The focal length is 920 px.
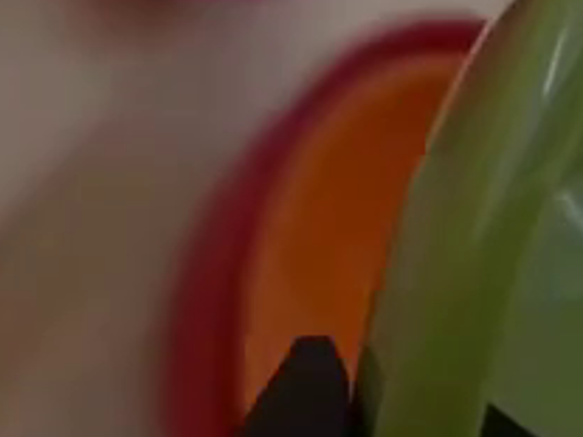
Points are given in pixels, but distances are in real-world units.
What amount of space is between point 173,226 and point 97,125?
5.1 centimetres

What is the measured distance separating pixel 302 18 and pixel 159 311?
15.7 centimetres

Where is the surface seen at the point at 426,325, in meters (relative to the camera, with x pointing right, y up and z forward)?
(0.011, -0.009, 0.073)

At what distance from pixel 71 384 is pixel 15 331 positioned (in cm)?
3.0

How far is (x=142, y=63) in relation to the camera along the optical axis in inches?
14.65

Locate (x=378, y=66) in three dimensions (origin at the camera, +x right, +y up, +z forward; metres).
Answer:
(0.030, 0.053, 0.316)

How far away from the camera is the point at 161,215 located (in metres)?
0.372

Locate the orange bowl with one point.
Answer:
(333, 241)

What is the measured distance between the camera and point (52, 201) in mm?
342

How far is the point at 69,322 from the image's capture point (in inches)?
13.46

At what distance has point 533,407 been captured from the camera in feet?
0.406

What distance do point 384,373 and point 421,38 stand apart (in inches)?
10.43

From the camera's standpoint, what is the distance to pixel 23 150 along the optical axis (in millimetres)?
337

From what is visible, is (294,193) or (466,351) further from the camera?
(294,193)

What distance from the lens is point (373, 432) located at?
76 mm

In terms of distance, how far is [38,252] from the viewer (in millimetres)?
337
